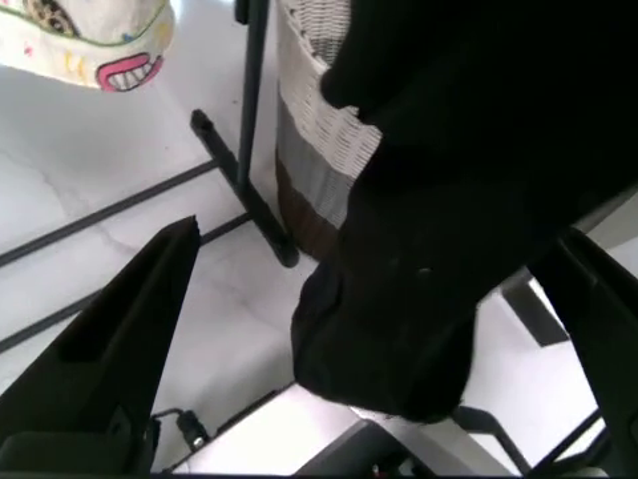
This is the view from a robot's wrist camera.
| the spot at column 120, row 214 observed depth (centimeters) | 83.7 |
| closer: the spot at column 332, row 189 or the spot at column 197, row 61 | spot at column 332, row 189 |
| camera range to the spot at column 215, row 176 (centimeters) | 91.6 |
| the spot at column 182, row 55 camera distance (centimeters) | 101.4 |
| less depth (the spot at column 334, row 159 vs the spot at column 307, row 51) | spot at column 307, row 51 |
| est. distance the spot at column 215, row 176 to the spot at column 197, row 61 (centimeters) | 30.7 |
